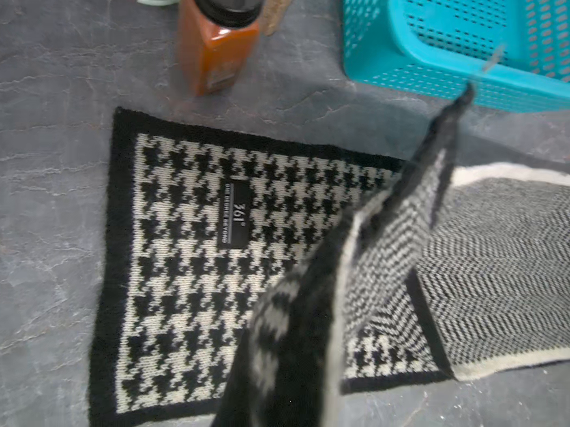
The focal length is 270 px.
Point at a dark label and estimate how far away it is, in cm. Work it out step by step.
Location: (234, 225)
Edges: (219, 213), (249, 214)
Size in the image = √((249 - 219)² + (214 - 213)²) = 30 px
Actual size ≈ 2.7 cm
Distance from the camera = focal length × actual size / size in the image = 270 × 2.7 / 30 = 24.3 cm
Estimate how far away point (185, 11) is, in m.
0.163
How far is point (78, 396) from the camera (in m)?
0.197
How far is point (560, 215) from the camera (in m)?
0.391
